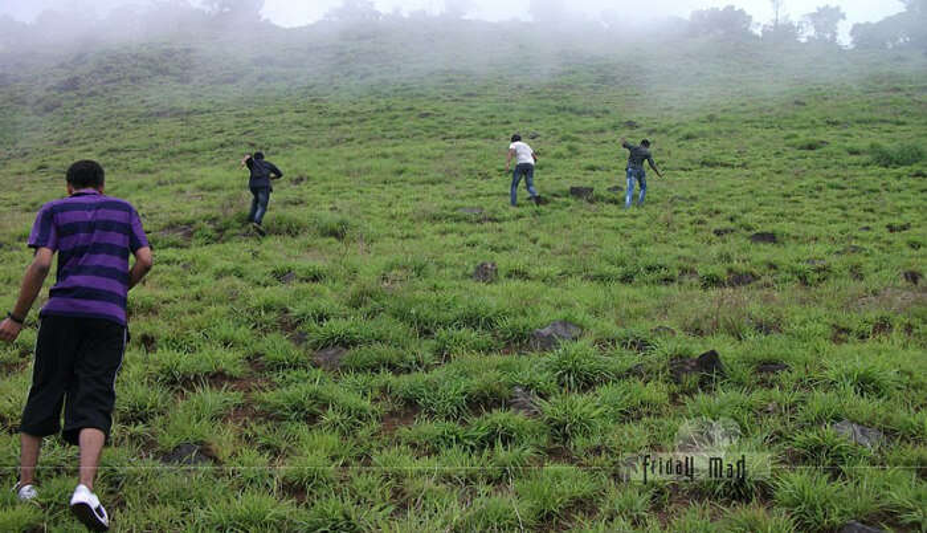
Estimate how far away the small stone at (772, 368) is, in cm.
519.9
